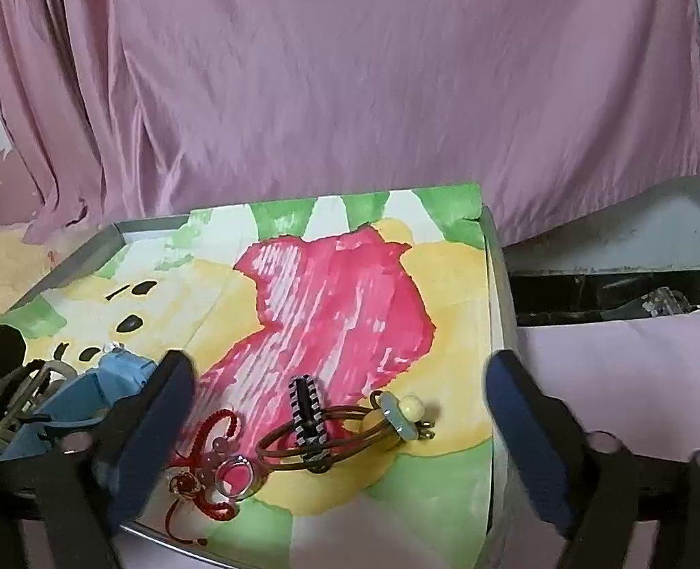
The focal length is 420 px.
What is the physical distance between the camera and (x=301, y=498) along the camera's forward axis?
6.21 inches

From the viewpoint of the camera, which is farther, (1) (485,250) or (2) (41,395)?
(1) (485,250)

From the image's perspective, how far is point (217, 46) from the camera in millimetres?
791

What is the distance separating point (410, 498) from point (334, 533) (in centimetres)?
3.2

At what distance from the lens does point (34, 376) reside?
0.190 m

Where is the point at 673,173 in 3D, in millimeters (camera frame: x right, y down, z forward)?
(812, -250, 792)

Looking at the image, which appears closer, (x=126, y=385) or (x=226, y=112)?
(x=126, y=385)

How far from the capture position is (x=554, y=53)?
701 millimetres

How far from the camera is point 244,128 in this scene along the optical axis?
861mm

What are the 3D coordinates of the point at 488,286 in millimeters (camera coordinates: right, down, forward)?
(83, 2, 242)

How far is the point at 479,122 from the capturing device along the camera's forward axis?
2.655 ft

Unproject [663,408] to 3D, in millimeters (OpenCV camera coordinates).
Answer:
(150, 64, 154)

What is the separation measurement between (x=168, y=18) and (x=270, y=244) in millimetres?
800

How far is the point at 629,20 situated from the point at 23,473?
1029 mm

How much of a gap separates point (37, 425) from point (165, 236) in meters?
0.247

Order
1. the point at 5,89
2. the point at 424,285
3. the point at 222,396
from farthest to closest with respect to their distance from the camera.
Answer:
the point at 5,89 > the point at 424,285 > the point at 222,396

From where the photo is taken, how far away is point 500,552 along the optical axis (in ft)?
0.329

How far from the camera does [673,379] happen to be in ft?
0.540

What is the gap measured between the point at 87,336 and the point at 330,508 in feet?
0.751

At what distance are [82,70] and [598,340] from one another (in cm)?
119.4

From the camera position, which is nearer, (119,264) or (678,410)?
(678,410)

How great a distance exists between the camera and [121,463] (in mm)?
64

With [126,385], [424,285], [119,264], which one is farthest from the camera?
[119,264]
